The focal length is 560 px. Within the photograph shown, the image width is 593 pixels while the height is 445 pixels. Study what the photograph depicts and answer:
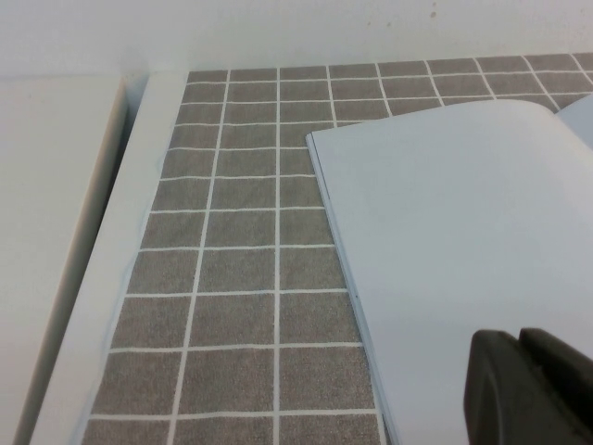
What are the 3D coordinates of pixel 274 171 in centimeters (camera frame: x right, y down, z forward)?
(-1.5, -4.3, 41.6)

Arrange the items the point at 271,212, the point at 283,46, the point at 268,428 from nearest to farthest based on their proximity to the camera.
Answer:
the point at 268,428
the point at 271,212
the point at 283,46

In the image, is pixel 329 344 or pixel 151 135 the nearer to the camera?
pixel 329 344

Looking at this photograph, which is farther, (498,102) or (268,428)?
(498,102)

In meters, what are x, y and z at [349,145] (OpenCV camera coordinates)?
(0.043, -0.067, 0.439)

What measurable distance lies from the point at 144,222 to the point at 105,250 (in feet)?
0.110

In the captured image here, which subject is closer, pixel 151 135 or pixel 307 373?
pixel 307 373

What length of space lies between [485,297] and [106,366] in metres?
0.207

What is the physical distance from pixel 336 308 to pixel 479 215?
0.124 m

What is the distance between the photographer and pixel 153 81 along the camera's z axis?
53.2 centimetres

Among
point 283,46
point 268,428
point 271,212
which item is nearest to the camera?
point 268,428

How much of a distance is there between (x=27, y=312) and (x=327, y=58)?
1.205ft

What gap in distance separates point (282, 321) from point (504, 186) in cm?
19.1

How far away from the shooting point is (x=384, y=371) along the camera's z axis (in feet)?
0.917

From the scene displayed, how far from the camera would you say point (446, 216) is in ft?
1.209

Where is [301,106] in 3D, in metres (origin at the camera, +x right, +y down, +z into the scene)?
(0.006, -0.109, 0.492)

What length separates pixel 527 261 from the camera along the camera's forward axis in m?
0.336

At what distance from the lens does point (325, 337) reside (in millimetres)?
296

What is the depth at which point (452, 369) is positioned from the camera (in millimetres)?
279

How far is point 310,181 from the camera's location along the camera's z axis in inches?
15.98

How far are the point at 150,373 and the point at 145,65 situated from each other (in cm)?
35.4

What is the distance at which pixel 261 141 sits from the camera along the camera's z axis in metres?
0.448

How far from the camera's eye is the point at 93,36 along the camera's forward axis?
52.0 cm
